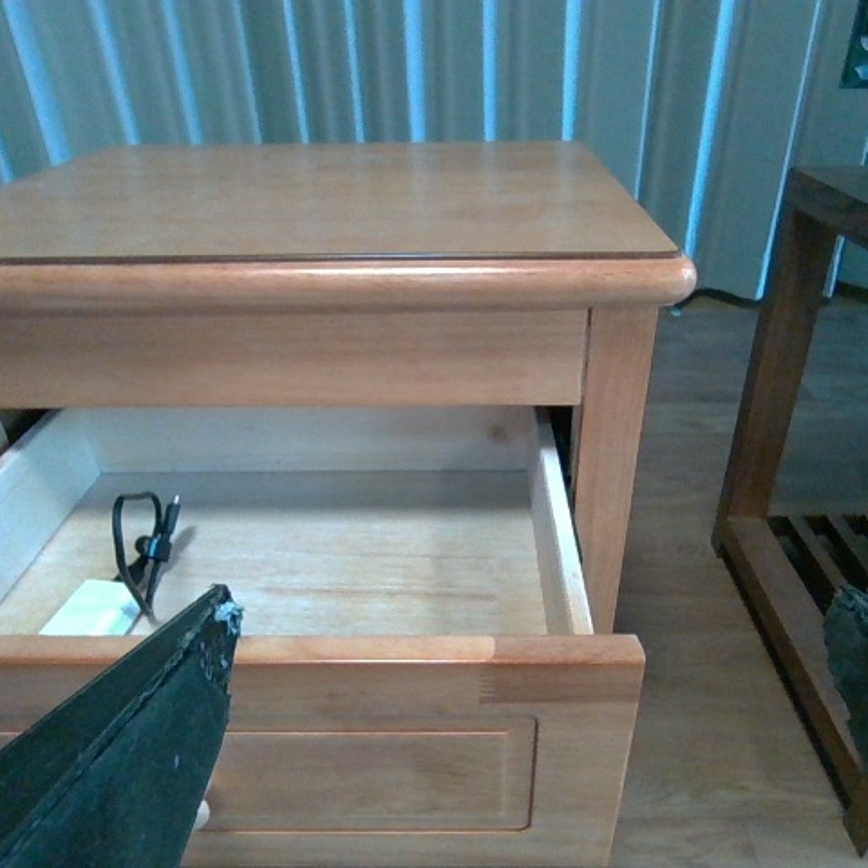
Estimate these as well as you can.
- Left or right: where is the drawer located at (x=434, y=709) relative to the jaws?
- Left.
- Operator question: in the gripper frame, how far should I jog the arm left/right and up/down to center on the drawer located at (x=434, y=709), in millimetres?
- 17mm to the left, then 159mm down.
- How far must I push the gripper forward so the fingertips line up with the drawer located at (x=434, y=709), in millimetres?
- Roughly 113mm.
